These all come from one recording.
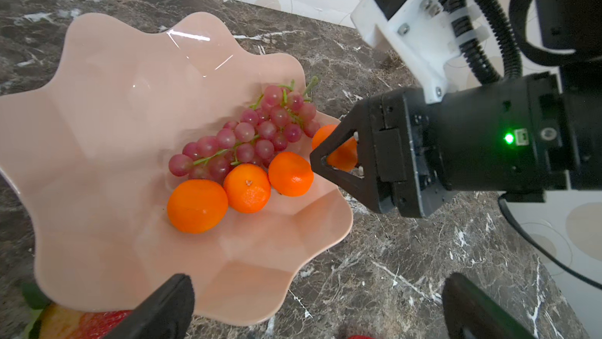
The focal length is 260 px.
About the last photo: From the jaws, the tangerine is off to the left as seen in the photo.
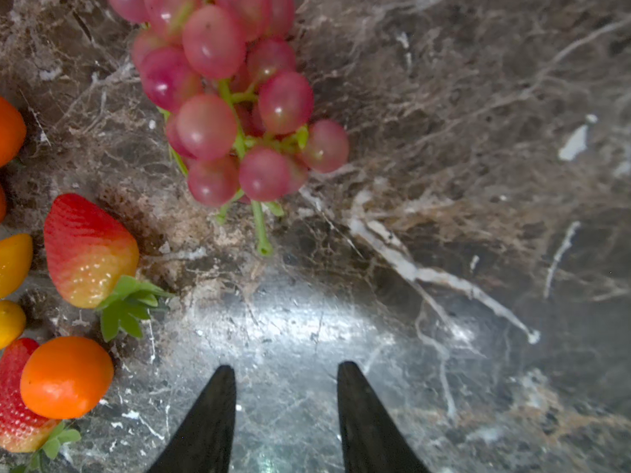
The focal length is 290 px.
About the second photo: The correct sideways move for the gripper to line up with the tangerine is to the left.
